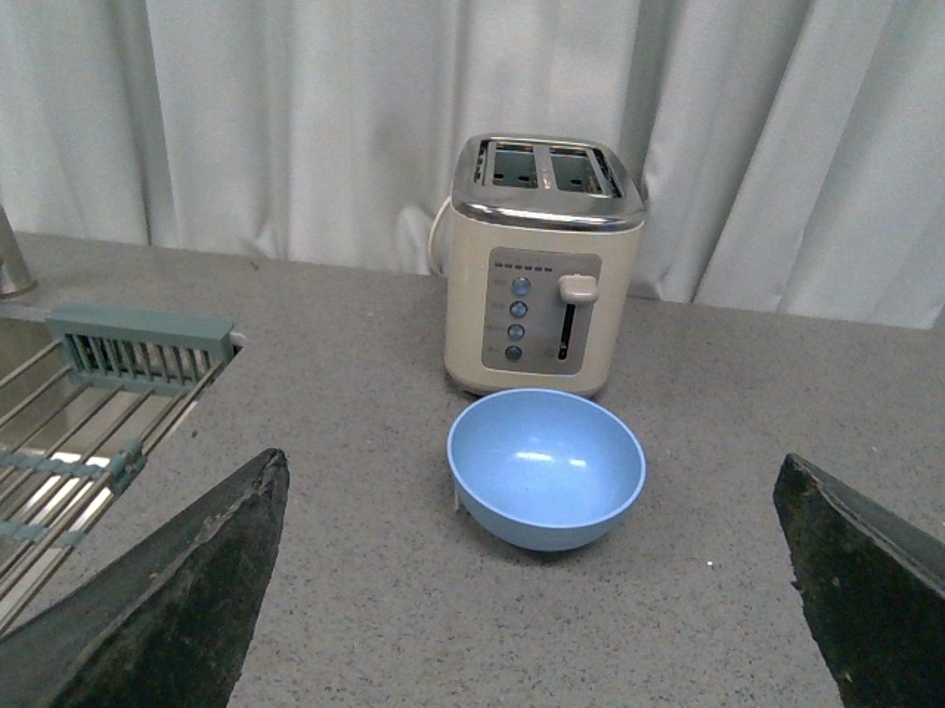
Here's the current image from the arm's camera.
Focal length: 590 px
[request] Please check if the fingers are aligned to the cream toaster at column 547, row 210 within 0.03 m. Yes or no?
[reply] no
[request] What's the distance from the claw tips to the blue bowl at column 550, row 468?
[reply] It's 0.368 m.
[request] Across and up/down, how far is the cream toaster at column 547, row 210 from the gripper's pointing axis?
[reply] Move the gripper 0.047 m right and 0.050 m down.
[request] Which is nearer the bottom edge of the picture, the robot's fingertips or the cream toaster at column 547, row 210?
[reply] The robot's fingertips are closer to the bottom edge than the cream toaster at column 547, row 210.
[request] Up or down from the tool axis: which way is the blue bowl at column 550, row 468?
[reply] In the tool frame, pointing straight at the blue bowl at column 550, row 468 requires the gripper to move down.
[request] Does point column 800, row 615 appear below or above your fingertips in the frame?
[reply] Point column 800, row 615 appears below the fingertips in the frame.
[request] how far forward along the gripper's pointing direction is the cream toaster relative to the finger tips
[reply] Estimated 0.355 m.
